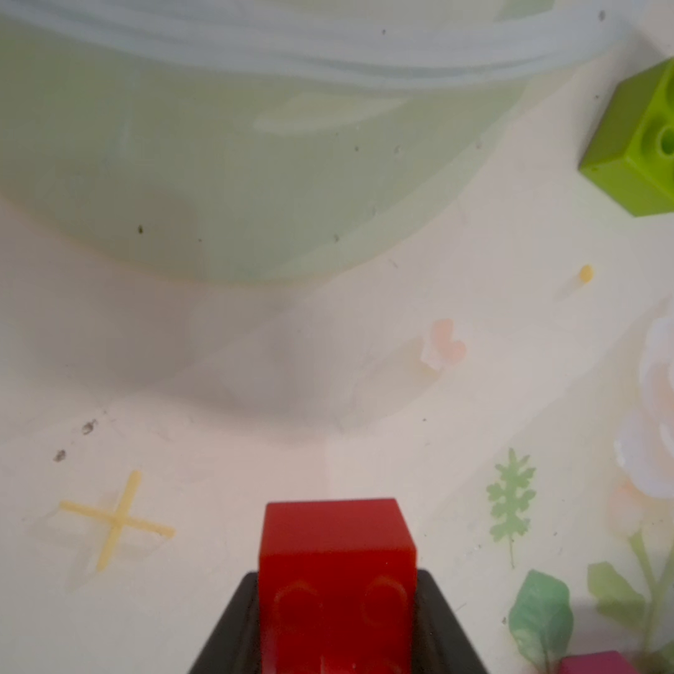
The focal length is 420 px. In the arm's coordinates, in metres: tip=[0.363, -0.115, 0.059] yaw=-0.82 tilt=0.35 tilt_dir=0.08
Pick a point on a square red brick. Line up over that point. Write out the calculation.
Square red brick: at (337, 560)
Spot straight below the gripper: (341, 597)
Offset right in the picture ≈ -0.004 m
Offset up in the picture ≈ 0.019 m
Picture right, in the arm's axes = (cos(yaw), sin(yaw)) = (cos(-0.82), sin(-0.82)) = (0.682, -0.731)
Picture up, in the arm's axes = (-sin(yaw), cos(yaw)) = (0.731, 0.682)
Move = offset right · picture right + offset up · picture up = -0.004 · (0.682, -0.731) + 0.019 · (0.731, 0.682) = (0.011, 0.016) m
Target = tip + move = (0.363, -0.115) + (0.011, 0.016) = (0.374, -0.099) m
Distance to move = √(0.011² + 0.016²) = 0.019 m
Lined up before moving (within 0.02 m)? 0.019 < 0.02, so yes
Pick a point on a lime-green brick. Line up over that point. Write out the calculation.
Lime-green brick: at (660, 145)
Spot straight below the gripper: (341, 597)
Offset right in the picture ≈ 0.114 m
Offset up in the picture ≈ 0.104 m
Picture right, in the arm's axes = (cos(yaw), sin(yaw)) = (cos(-0.82), sin(-0.82)) = (0.682, -0.731)
Picture up, in the arm's axes = (-sin(yaw), cos(yaw)) = (0.731, 0.682)
Move = offset right · picture right + offset up · picture up = 0.114 · (0.682, -0.731) + 0.104 · (0.731, 0.682) = (0.154, -0.012) m
Target = tip + move = (0.363, -0.115) + (0.154, -0.012) = (0.517, -0.127) m
Distance to move = √(0.154² + (-0.012)²) = 0.154 m
Lined up before moving (within 0.02 m)? 0.154 ≥ 0.02, so no
